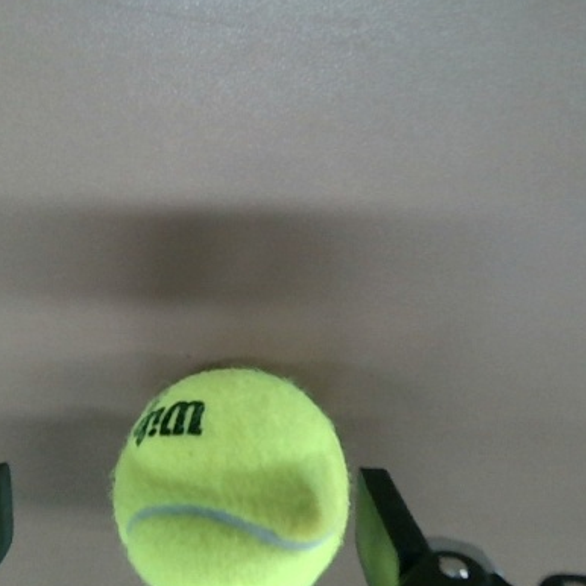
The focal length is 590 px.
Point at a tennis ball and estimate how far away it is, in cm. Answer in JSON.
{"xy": [233, 477], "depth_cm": 14.4}
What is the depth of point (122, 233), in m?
0.186
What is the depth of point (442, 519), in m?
0.207
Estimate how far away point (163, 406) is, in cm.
16.4
